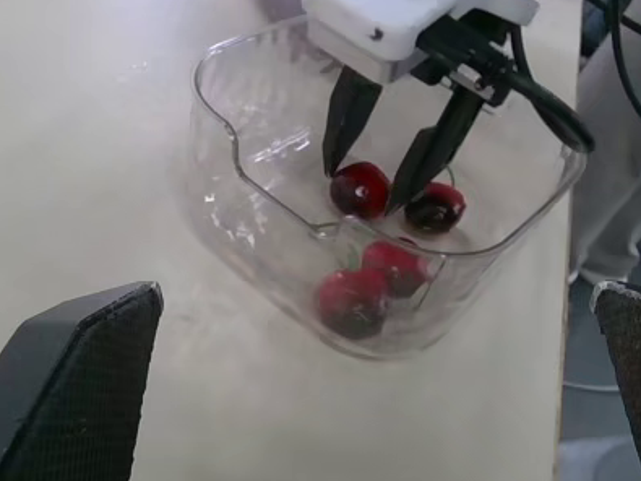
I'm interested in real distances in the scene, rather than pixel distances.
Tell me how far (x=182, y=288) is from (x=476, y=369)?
135mm

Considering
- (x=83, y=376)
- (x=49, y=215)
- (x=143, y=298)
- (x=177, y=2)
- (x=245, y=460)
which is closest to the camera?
(x=83, y=376)

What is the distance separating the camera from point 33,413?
0.203 ft

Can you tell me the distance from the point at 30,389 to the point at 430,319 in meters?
0.246

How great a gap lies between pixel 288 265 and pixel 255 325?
1.40 inches

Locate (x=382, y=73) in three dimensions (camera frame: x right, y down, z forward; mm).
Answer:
(22, -60, 231)

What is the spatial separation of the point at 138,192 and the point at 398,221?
0.441 feet

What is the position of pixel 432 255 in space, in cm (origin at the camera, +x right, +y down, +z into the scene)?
(4.6, 0.6, 26.1)

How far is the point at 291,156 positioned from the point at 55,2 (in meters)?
0.198

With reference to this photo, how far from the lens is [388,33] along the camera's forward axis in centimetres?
21.7

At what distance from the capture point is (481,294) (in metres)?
0.320

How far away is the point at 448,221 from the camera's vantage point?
337 millimetres

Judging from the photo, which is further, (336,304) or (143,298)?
(336,304)

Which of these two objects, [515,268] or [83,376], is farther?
[515,268]

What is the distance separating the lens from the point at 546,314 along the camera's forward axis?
323 millimetres

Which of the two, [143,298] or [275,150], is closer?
[143,298]

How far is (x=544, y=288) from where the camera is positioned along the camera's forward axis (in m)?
0.337

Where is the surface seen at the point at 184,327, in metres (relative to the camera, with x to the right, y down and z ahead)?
(-0.056, 0.036, 0.261)

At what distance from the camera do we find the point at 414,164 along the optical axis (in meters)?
0.317

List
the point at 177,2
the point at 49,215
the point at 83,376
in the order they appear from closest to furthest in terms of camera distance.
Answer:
the point at 83,376 → the point at 49,215 → the point at 177,2

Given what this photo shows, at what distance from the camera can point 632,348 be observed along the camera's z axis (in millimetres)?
90

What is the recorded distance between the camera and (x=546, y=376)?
0.963 feet

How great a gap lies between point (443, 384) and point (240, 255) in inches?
4.24
